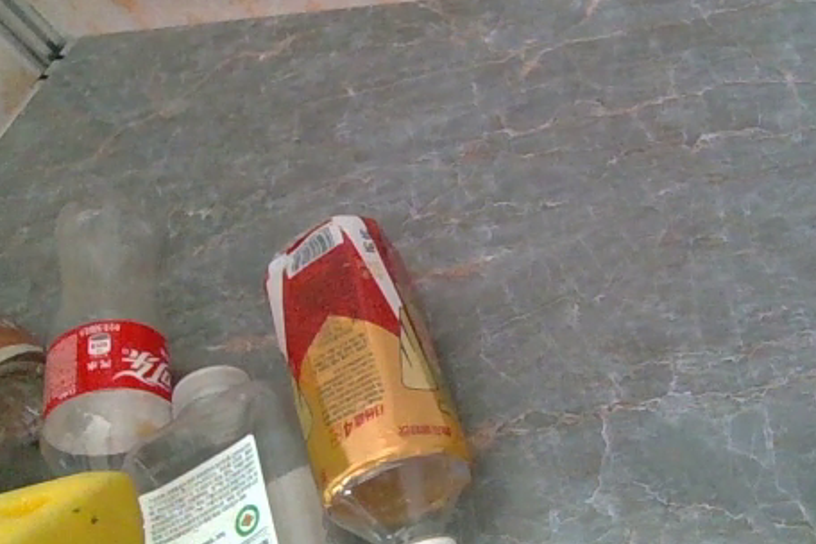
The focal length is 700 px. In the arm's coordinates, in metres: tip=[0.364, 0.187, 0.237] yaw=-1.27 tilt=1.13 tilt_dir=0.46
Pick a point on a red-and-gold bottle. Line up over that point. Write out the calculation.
Red-and-gold bottle: at (369, 391)
Where the gripper would land: below the image
Gap right in the image ≈ -0.102 m
Gap up in the image ≈ 0.100 m
Image right, in the arm's axes = (cos(yaw), sin(yaw)) = (cos(-1.27), sin(-1.27)) = (0.296, -0.955)
Image up, in the arm's axes = (-sin(yaw), cos(yaw)) = (0.955, 0.296)
Move = gap right × image right + gap up × image up = -0.102 × (0.296, -0.955) + 0.100 × (0.955, 0.296) = (0.065, 0.127) m
Goal = tip + move = (0.364, 0.187) + (0.065, 0.127) = (0.429, 0.314) m
Distance to move = √(0.065² + 0.127²) = 0.143 m
Lined up before moving (within 0.02 m)? 0.143 ≥ 0.02, so no
